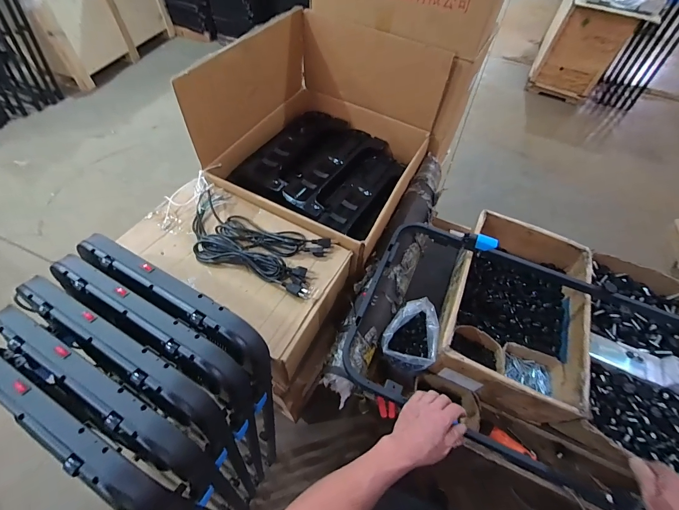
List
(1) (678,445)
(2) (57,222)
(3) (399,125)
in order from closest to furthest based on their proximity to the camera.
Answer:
(1) (678,445)
(3) (399,125)
(2) (57,222)

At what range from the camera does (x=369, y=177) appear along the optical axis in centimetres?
113.6

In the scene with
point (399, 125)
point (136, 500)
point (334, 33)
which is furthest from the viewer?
point (399, 125)

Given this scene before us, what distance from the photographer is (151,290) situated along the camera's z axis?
0.606 meters

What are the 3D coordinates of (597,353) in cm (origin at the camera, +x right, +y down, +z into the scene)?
(70.8, 27.0, 87.4)

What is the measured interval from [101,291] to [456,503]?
5.102 ft

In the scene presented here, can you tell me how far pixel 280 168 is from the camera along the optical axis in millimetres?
1015

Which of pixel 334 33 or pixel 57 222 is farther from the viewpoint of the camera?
pixel 57 222

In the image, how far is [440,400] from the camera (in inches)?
24.15

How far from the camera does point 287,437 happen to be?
1.375 metres

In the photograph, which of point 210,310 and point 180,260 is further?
point 180,260

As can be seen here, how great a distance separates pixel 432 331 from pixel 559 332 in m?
0.394

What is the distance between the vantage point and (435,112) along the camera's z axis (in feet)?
3.455

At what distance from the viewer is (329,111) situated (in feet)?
4.052

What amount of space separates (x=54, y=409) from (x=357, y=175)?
0.947 meters

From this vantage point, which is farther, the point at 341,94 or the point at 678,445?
the point at 341,94

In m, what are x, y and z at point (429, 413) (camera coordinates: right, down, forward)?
(0.166, 0.292, 0.585)

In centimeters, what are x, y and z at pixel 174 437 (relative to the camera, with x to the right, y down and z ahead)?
(-25.4, 28.0, 48.8)

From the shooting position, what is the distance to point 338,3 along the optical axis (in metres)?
0.972

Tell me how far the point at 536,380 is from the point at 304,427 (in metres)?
0.970

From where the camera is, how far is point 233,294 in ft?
2.486

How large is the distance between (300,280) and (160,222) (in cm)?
42.0

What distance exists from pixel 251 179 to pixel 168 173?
5.450 feet
